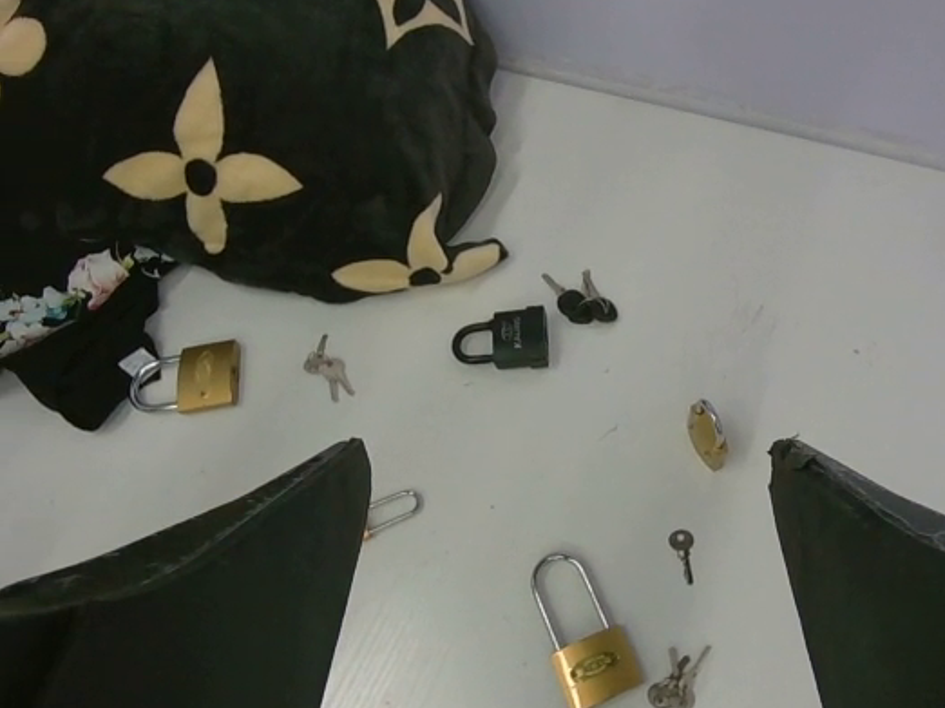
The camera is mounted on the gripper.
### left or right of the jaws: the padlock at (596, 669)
right

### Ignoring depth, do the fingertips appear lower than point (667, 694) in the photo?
no

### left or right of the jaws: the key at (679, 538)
right

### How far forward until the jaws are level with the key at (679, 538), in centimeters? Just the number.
17.3

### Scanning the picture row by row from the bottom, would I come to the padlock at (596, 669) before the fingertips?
yes

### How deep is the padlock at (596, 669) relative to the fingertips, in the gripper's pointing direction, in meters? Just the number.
0.075

